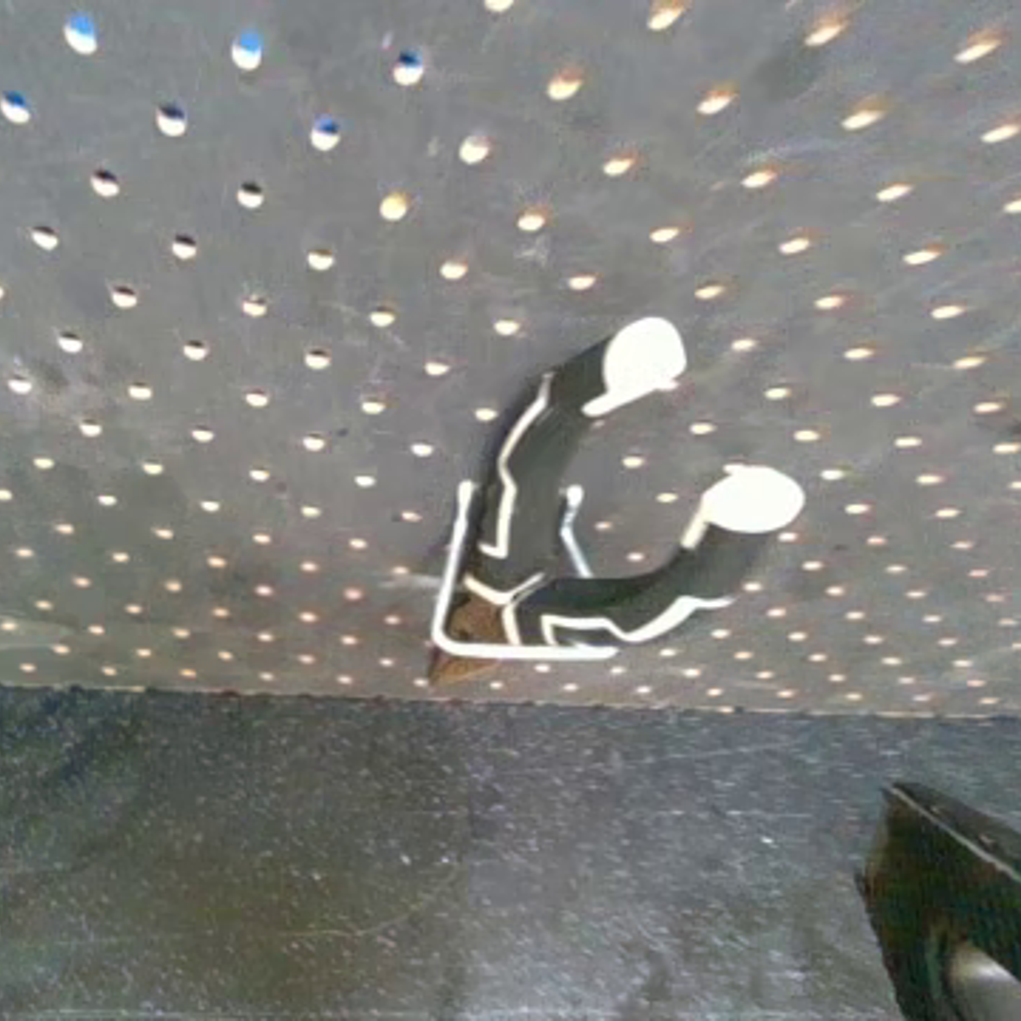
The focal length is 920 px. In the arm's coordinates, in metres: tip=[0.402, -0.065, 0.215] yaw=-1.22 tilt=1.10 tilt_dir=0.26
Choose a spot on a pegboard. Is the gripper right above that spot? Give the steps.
Pegboard: at (160, 259)
Going straight down, the gripper lands: below the image
Offset right in the image ≈ -0.051 m
Offset up in the image ≈ 0.112 m
Image right, in the arm's axes = (cos(yaw), sin(yaw)) = (cos(-1.22), sin(-1.22)) = (0.344, -0.939)
Image up, in the arm's axes = (-sin(yaw), cos(yaw)) = (0.939, 0.344)
Move = offset right × image right + offset up × image up = -0.051 × (0.344, -0.939) + 0.112 × (0.939, 0.344) = (0.088, 0.086) m
New position = tip + move = (0.402, -0.065) + (0.088, 0.086) = (0.490, 0.021) m
Length of the move = √(0.088² + 0.086²) = 0.123 m
Lined up (within 0.02 m)? 0.123 ≥ 0.02, so no
